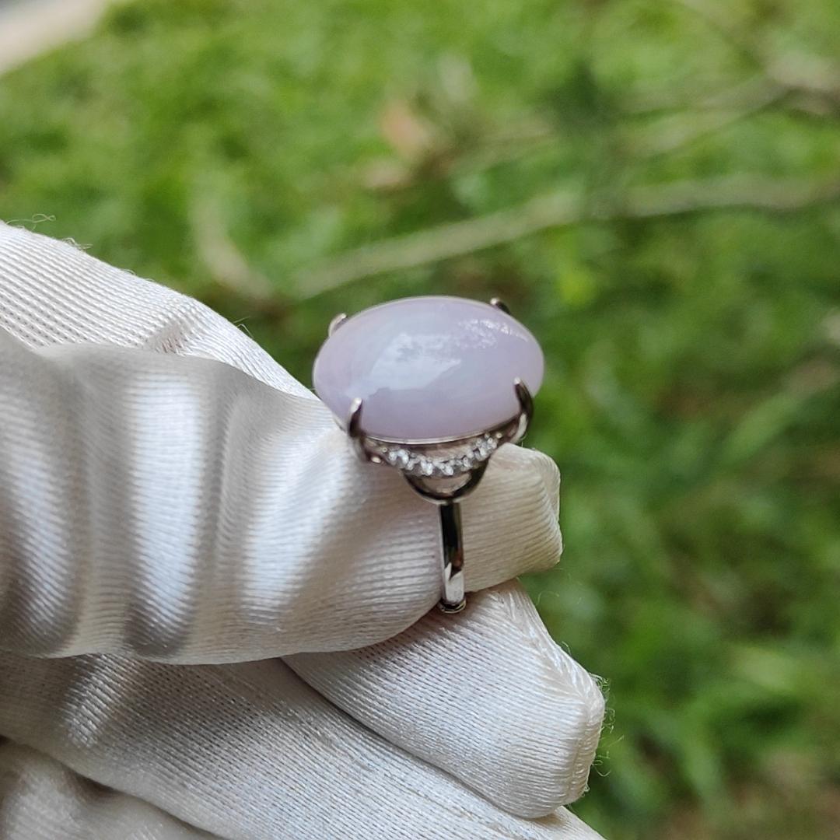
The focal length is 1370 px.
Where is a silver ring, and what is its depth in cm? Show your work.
Pixel: (440, 464)
Edges: (420, 298), (463, 608)
Apparent size = √((463 - 420)² + (608 - 298)²) = 313 px
Real size ≈ 2.6 cm
Distance = focal length · real size / apparent size = 1370 · 2.6 / 313 = 11.4 cm
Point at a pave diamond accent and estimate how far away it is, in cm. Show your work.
Pixel: (439, 459)
Edges: (373, 459), (502, 442)
Apparent size = √((502 - 373)² + (459 - 442)²) = 130 px
Real size ≈ 1.1 cm
Distance = focal length · real size / apparent size = 1370 · 1.1 / 130 = 11.6 cm
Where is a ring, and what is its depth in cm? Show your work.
Pixel: (431, 397)
Edges: (408, 299), (463, 607)
Apparent size = √((463 - 408)² + (607 - 299)²) = 313 px
Real size ≈ 2.6 cm
Distance = focal length · real size / apparent size = 1370 · 2.6 / 313 = 11.4 cm
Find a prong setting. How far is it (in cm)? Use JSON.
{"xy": [357, 430], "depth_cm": 11.4}
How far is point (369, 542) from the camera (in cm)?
12.4
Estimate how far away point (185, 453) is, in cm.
11.9
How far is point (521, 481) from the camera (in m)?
0.13
